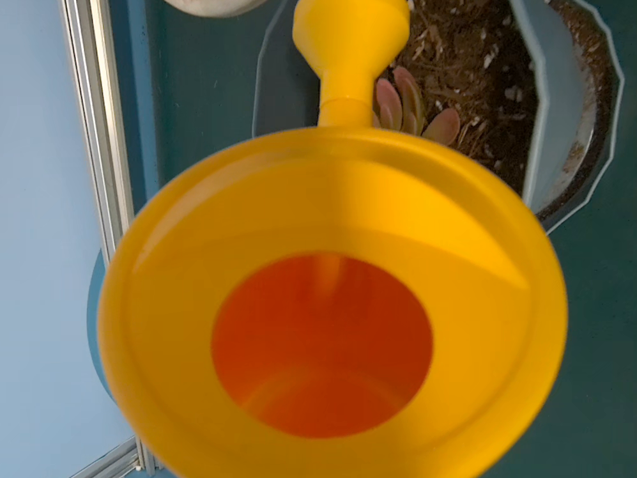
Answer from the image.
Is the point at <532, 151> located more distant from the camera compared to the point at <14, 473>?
no
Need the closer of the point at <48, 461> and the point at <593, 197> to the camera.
the point at <593, 197>
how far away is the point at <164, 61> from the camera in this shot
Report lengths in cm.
47.0 centimetres
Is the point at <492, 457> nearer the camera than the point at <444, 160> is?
yes
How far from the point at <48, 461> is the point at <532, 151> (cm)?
73.2 centimetres
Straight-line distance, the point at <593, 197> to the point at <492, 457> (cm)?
24.0 centimetres
